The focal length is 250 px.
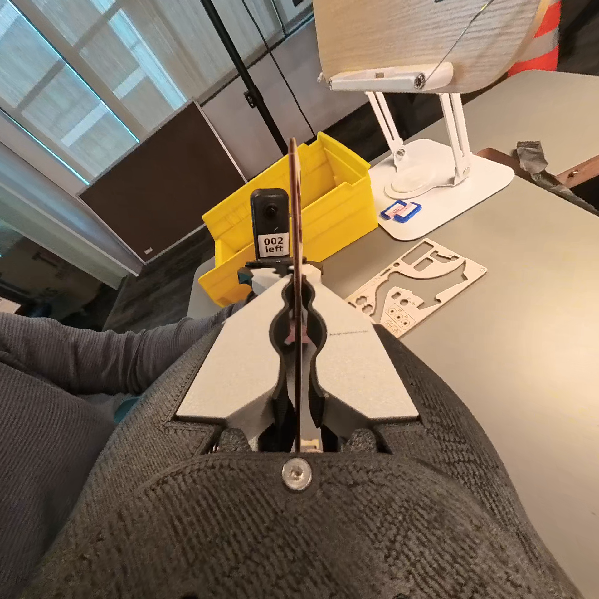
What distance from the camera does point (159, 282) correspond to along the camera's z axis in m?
2.427

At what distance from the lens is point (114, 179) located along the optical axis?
237.6cm

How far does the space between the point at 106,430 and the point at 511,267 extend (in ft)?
1.894

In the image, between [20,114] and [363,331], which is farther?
[20,114]

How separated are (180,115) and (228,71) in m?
0.532

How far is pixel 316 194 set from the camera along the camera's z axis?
52.0 cm

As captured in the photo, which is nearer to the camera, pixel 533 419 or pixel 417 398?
pixel 417 398

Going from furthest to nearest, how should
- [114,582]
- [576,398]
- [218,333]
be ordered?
[576,398] → [218,333] → [114,582]

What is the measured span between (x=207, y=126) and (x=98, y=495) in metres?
2.758

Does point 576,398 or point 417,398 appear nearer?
point 417,398

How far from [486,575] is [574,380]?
0.791 feet

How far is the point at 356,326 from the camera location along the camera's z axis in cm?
9.4

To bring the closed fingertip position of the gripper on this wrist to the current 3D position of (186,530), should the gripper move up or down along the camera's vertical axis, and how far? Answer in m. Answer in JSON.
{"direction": "down", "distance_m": 0.053}

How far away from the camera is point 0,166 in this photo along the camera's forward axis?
2.008 m

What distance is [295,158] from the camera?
0.358 feet

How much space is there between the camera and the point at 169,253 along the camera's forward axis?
273.6 cm

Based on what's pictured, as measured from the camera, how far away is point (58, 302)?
259.9cm

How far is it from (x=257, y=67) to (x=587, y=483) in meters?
2.793

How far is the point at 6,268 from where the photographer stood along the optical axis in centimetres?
232.7

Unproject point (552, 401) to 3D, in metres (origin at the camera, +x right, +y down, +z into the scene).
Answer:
(0.194, 0.078, 0.193)

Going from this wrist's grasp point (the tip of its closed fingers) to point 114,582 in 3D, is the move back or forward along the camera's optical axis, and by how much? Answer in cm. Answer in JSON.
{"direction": "back", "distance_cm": 11.5}

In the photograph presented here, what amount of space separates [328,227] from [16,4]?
3.007 metres

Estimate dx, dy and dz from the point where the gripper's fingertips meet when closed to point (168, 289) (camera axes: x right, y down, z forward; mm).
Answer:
(-1179, -75, 2105)

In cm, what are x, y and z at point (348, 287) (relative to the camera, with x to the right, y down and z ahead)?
(6.9, -1.7, 35.5)

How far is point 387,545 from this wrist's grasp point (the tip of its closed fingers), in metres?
0.125

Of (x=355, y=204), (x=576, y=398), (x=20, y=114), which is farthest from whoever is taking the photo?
(x=20, y=114)

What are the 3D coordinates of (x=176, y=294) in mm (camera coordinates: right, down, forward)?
(-1046, -41, 2131)
